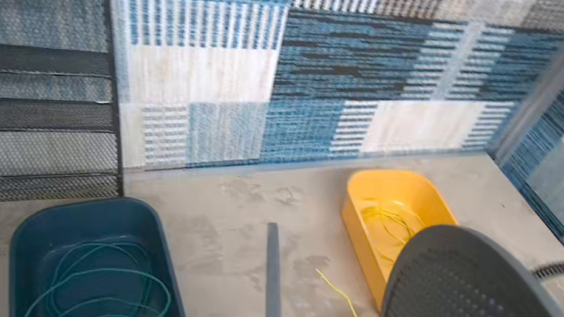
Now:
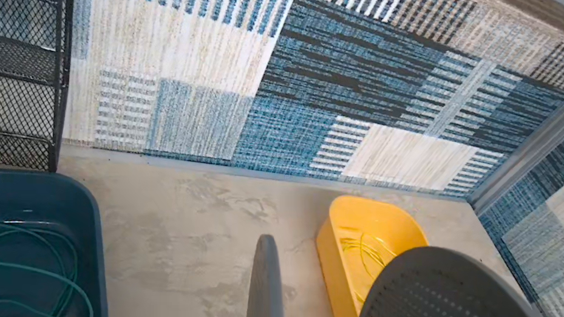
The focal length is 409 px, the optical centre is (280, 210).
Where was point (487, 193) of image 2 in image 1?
[506, 141]
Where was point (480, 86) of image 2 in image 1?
[474, 46]
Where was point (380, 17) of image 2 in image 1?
[365, 10]
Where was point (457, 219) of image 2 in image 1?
[477, 172]
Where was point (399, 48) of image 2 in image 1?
[389, 31]
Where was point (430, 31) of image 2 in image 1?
[414, 11]
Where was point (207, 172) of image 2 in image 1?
[240, 173]
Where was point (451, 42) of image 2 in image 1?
[436, 15]
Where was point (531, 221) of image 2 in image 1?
[551, 160]
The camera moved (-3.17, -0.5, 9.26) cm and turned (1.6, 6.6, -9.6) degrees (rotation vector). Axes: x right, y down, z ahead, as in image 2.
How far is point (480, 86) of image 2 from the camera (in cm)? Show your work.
Same point in image 1: (474, 46)
Lens distortion: small, but non-square pixels can throw off triangulation
Estimated depth ≈ 66.0 cm
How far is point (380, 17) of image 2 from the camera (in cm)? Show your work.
Same point in image 1: (365, 10)
Lens distortion: small, but non-square pixels can throw off triangulation
Estimated depth ≈ 52.8 cm
